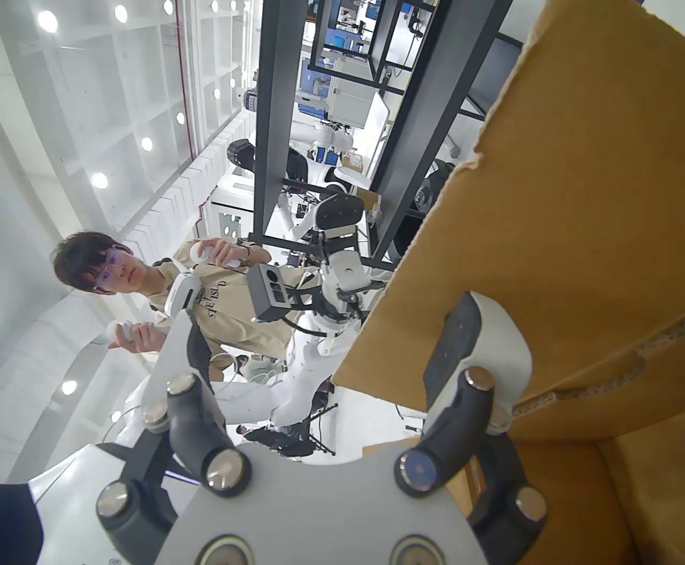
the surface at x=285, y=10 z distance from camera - 42 cm.
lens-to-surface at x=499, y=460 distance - 8 cm.
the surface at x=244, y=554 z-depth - 6 cm.
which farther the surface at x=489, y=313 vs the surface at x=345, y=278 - The surface at x=345, y=278.
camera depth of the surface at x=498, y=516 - 7 cm.
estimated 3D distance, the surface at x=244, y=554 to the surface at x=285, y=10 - 65 cm.
